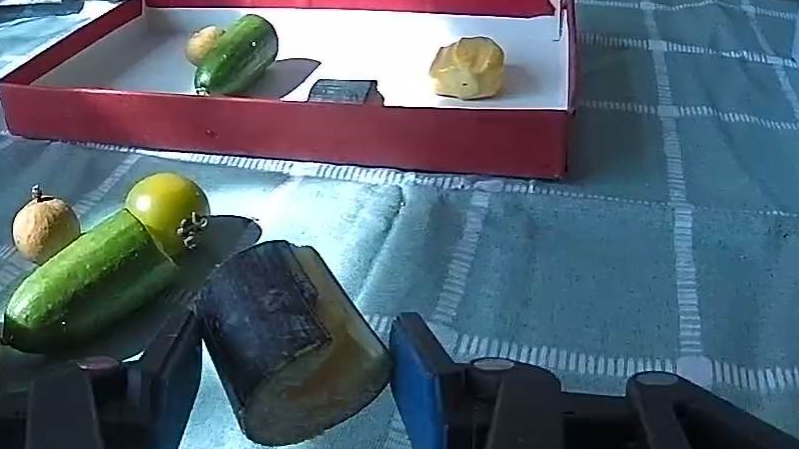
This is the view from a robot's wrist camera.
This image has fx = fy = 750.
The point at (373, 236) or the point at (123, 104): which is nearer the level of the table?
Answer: the point at (373, 236)
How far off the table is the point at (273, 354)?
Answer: approximately 9.2 cm
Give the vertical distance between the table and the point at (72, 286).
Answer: approximately 2.4 cm
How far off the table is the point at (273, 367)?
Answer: approximately 9.1 cm
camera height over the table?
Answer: approximately 17.7 cm
